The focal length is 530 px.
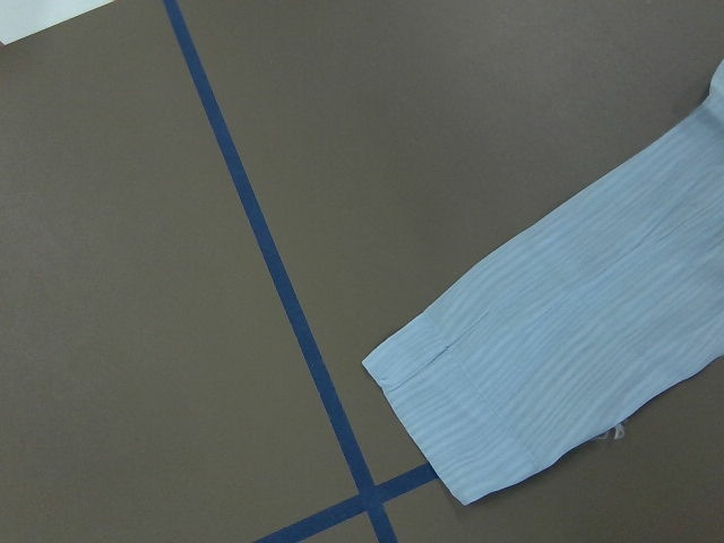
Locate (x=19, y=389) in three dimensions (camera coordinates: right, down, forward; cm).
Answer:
(-21.3, 7.2, 32.6)

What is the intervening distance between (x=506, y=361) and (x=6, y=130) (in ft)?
1.23

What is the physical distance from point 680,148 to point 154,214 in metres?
0.35

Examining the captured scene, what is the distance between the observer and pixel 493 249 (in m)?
0.33

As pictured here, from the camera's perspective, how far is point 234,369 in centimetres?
32.1

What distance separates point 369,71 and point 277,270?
0.506 ft

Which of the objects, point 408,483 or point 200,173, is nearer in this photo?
point 408,483

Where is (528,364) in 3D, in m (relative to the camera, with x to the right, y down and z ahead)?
(0.098, 0.053, 0.309)

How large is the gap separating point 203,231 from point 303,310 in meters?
0.09

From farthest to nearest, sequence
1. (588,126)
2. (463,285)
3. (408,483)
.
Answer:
(588,126), (463,285), (408,483)

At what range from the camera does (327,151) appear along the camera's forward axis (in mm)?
354

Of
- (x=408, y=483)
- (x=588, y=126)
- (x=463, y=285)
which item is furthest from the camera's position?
(x=588, y=126)

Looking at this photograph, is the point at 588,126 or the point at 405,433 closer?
the point at 405,433

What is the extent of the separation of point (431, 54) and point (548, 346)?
21.3cm

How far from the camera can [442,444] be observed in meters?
0.30

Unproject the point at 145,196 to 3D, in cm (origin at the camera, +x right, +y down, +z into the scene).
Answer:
(-14.6, -5.3, 35.3)

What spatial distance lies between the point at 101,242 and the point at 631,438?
0.35m

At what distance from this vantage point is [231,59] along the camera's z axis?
0.38 m

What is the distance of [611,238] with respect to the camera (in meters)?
0.33

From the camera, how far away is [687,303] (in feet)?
1.03

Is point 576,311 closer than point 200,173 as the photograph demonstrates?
Yes

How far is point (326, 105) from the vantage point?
362mm

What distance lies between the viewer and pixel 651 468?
0.29 meters
